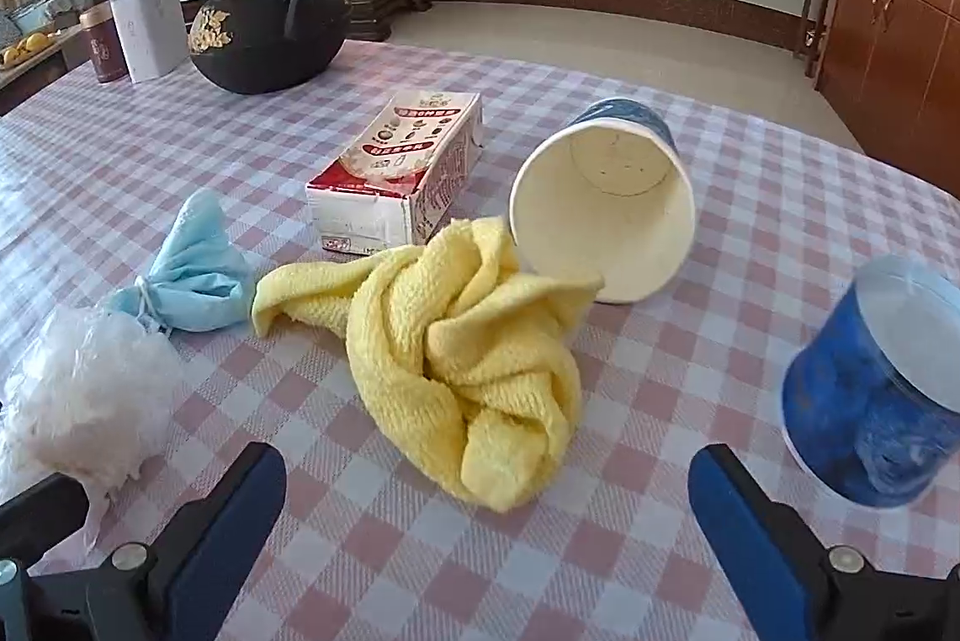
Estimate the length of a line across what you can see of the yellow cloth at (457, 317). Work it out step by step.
True span ≈ 6.3 cm
Endpoints: (373, 418), (515, 249)
Span in the image = sqrt((515 - 373)^2 + (418 - 249)^2) = 221 px
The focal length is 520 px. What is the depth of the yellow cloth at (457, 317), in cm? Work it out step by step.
Depth = focal length * true span / span in the image = 520 * 6.3 / 221 = 14.8 cm
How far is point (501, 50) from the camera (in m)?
1.72
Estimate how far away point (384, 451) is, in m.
0.16
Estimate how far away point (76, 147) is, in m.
0.36
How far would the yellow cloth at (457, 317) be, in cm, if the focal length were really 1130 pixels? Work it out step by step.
Depth = focal length * true span / span in the image = 1130 * 6.3 / 221 = 32.2 cm
